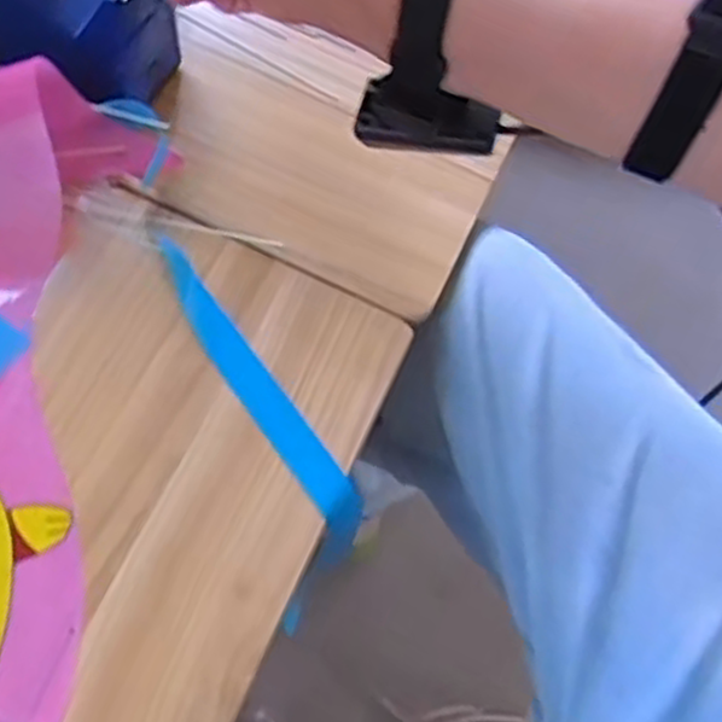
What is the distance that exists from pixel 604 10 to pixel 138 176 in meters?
0.303

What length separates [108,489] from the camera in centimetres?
46.5

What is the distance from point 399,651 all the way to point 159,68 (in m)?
0.680

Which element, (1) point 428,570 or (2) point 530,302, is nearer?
(2) point 530,302

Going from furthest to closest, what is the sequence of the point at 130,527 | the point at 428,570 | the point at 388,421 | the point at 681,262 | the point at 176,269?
the point at 428,570 > the point at 681,262 > the point at 388,421 > the point at 176,269 > the point at 130,527

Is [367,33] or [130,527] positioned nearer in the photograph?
[367,33]

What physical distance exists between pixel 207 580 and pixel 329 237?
0.732 ft

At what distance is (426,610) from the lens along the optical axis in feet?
3.249

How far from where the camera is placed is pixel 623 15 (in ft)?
1.146

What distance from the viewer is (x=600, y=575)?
491 millimetres

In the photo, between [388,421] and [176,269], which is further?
[388,421]

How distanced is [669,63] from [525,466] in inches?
9.82

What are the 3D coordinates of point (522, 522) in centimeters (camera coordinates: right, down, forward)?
(9.0, 9.1, 52.1)

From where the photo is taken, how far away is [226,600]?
0.456m

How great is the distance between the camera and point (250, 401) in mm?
500

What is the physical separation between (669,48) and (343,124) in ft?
0.900

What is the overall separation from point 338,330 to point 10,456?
8.18 inches

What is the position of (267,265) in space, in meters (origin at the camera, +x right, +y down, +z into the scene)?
(-0.059, -0.060, 0.538)

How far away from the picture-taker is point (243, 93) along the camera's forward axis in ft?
1.905

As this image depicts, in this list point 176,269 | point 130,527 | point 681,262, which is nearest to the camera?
point 130,527

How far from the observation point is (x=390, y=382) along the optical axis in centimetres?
53.9

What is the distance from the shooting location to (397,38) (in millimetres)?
400

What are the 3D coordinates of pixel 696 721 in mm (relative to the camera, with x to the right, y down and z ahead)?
(160, 174, 461)
